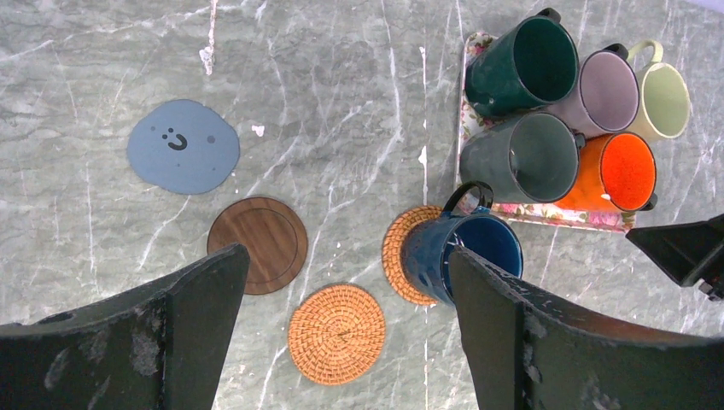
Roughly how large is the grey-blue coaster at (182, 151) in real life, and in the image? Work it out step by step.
Real span ≈ 8.4 cm
Opposite edges: (145, 117), (222, 182)
Span in the image = √((222 - 145)² + (182 - 117)²) = 101 px
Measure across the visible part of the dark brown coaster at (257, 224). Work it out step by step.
Real span ≈ 8.9 cm
Opposite edges: (228, 207), (293, 278)
Span in the image = √((293 - 228)² + (278 - 207)²) = 96 px
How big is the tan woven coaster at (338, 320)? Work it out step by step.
Real span ≈ 9.9 cm
Opposite edges: (300, 371), (373, 298)
Span in the image = √((373 - 300)² + (371 - 298)²) = 103 px
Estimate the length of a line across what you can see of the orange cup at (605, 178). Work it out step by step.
Real span ≈ 8.1 cm
Opposite edges: (605, 135), (605, 211)
Span in the image = 211 - 135 = 76 px
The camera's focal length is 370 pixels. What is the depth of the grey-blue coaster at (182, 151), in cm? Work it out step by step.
Distance from the camera = focal length × real span / span in the image = 370 × 8.4 / 101 = 30.8 cm
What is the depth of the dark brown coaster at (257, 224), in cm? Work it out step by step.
Distance from the camera = focal length × real span / span in the image = 370 × 8.9 / 96 = 34.3 cm
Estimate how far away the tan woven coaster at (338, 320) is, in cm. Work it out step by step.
Distance from the camera = focal length × real span / span in the image = 370 × 9.9 / 103 = 35.6 cm
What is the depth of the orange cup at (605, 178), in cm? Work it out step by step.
Distance from the camera = focal length × real span / span in the image = 370 × 8.1 / 76 = 39.4 cm
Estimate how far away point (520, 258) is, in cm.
33.7
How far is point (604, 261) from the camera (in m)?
0.504
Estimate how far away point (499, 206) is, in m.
0.441
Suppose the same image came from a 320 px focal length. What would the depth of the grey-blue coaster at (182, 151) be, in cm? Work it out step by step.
Distance from the camera = focal length × real span / span in the image = 320 × 8.4 / 101 = 26.6 cm
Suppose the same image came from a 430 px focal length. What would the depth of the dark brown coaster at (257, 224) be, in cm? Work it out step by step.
Distance from the camera = focal length × real span / span in the image = 430 × 8.9 / 96 = 39.9 cm
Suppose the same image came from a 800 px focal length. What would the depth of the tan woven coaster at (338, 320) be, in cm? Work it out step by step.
Distance from the camera = focal length × real span / span in the image = 800 × 9.9 / 103 = 76.9 cm
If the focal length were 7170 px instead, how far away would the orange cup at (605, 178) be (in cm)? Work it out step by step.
Distance from the camera = focal length × real span / span in the image = 7170 × 8.1 / 76 = 764.2 cm
